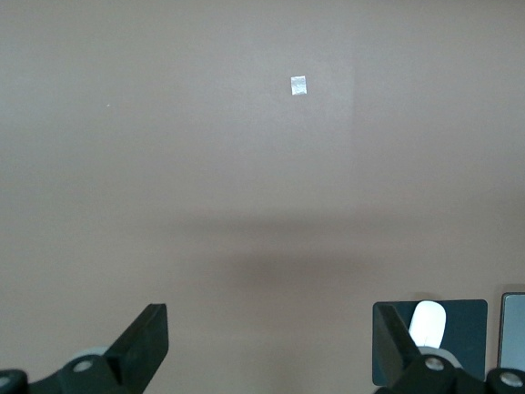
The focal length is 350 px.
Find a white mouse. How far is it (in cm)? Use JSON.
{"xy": [429, 317], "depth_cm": 61.8}
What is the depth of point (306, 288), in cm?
62.9
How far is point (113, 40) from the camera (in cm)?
57.7
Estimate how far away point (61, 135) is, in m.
0.597
